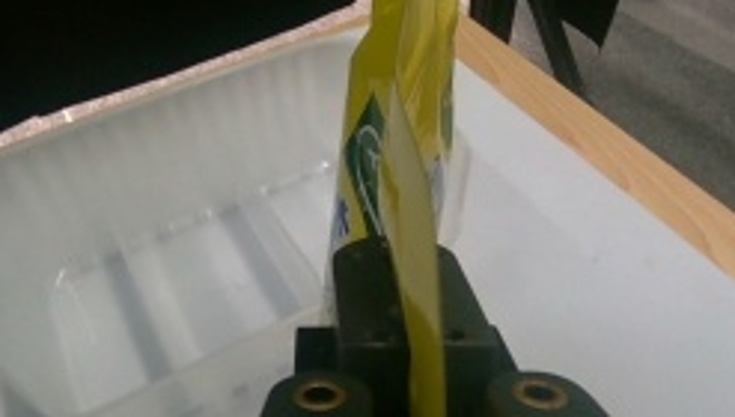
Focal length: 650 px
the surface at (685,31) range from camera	1673 mm.
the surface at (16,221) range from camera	342 mm.
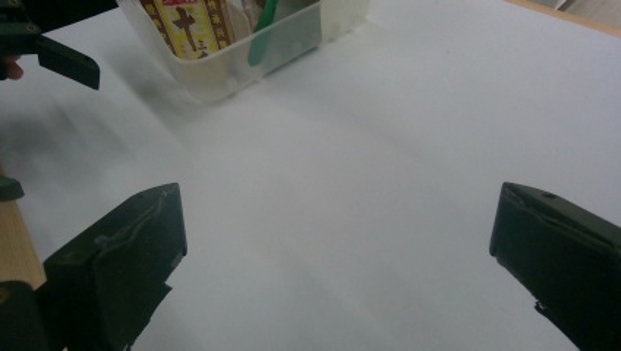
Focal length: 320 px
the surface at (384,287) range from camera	185 mm.
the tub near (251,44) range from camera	260 mm.
